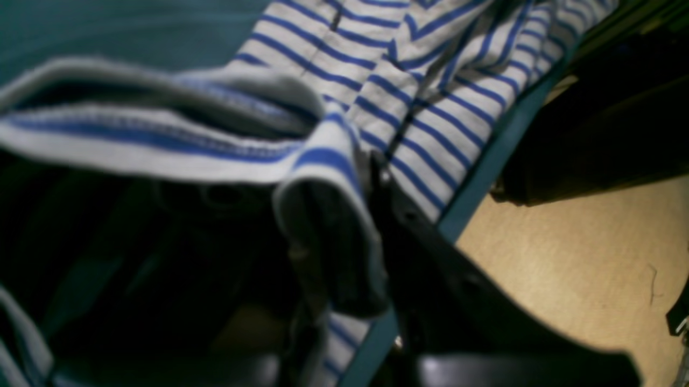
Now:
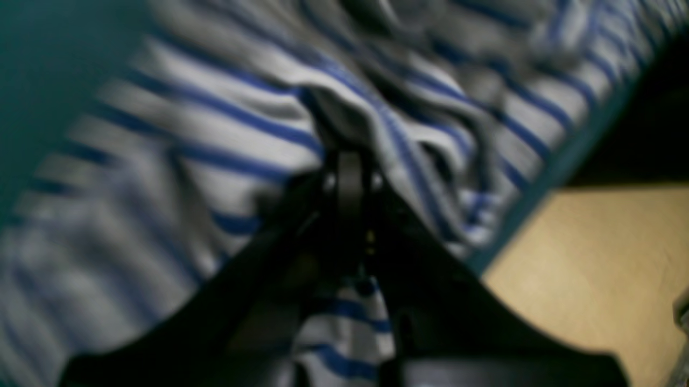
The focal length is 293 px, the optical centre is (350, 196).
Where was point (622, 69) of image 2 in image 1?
[538, 70]
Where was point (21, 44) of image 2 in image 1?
[136, 61]
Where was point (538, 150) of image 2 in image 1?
[489, 121]
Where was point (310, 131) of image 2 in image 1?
[336, 112]
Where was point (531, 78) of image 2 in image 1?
[478, 77]
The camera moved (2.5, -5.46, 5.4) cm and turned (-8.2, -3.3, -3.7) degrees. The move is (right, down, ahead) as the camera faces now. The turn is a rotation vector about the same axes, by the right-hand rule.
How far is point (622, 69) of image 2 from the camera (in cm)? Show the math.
Match in image 1: (538, 70)
Lens distortion: small
With the camera's turn undone = (538, 70) rotated by (8.2, 3.3, 3.7) degrees = (589, 25)
Parallax in y = 25 - 69 = -44 px
Pixels from centre = 25 - 196 = -171 px
Depth = (focal length * move down - pixels from centre * move ahead) / parallax = (293 * (-5.46) - (-171) * 5.4) / (-44) = (-1599.78 - (-923.4)) / (-44) = -676.38 / (-44) = 15.4 cm
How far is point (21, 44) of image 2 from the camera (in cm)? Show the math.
Match in image 1: (136, 61)
Lens distortion: too large to triangulate
Estimated depth ~ 12.5 cm
